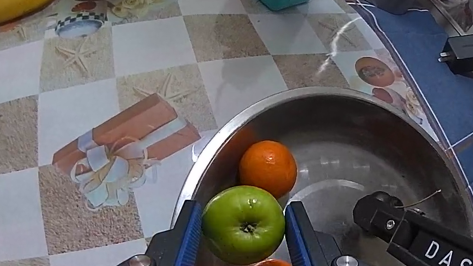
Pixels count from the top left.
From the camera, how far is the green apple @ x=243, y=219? 105 mm.
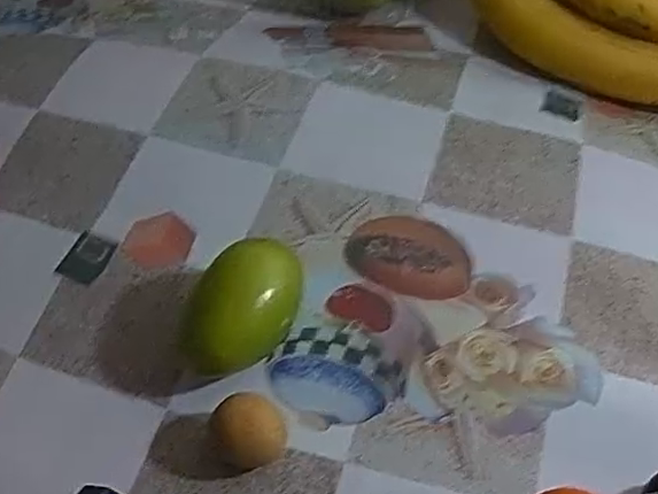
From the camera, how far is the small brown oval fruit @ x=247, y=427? 214 mm.
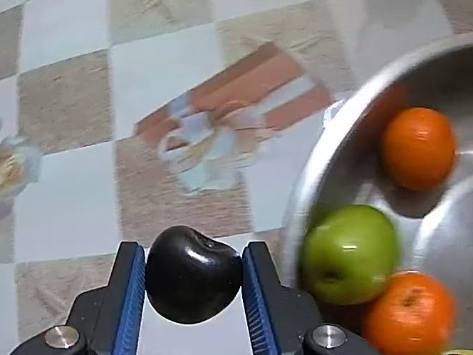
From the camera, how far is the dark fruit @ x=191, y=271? 113 mm.
